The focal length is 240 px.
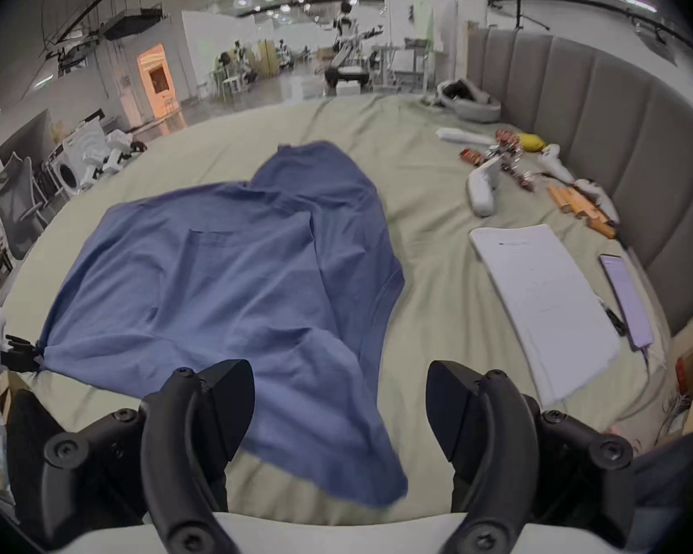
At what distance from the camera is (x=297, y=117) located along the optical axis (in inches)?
24.19

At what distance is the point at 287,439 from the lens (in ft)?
0.514

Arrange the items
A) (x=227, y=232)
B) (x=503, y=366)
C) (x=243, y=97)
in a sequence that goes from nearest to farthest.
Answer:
(x=503, y=366) → (x=227, y=232) → (x=243, y=97)

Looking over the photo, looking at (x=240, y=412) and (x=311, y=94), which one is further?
(x=311, y=94)

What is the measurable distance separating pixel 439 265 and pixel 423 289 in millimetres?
40

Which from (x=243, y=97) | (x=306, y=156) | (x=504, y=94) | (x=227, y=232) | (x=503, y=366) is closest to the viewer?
(x=503, y=366)

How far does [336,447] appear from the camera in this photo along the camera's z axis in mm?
154

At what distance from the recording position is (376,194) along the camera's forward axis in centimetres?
31.8

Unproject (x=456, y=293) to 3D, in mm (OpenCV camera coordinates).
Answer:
(114, 19, 230)

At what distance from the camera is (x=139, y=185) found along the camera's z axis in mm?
460

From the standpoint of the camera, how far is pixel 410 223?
0.968ft

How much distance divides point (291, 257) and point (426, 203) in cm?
20.2

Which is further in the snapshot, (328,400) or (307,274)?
(307,274)

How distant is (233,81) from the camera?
12.472ft

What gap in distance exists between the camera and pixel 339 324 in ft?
0.712

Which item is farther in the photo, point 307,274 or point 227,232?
point 227,232

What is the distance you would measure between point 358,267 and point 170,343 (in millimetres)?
218

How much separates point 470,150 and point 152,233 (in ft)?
2.096

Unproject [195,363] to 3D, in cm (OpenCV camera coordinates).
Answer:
(-14.0, 8.3, 18.5)

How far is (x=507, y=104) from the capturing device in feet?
1.712

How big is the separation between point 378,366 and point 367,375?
12 mm

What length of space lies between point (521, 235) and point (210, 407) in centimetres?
36.5

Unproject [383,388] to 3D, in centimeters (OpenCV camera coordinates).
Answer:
(3.0, 9.1, 18.2)
